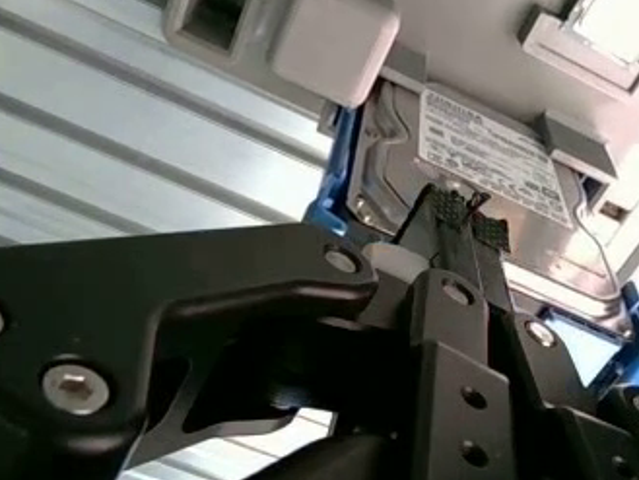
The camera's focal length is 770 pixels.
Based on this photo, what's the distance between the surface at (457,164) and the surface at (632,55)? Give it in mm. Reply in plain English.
The surface at (457,164) and the surface at (632,55) sit about 108 millimetres from each other.

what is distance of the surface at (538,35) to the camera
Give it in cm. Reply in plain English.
In this image, the depth of the surface at (538,35) is roughly 32.0 centimetres.

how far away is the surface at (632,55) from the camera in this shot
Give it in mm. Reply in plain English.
The camera sees the surface at (632,55) at a depth of 317 millimetres.

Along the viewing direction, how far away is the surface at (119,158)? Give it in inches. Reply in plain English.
The distance between the lens and the surface at (119,158) is 15.5 inches.

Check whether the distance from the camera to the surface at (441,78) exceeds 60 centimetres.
No.

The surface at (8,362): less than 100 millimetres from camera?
Yes.

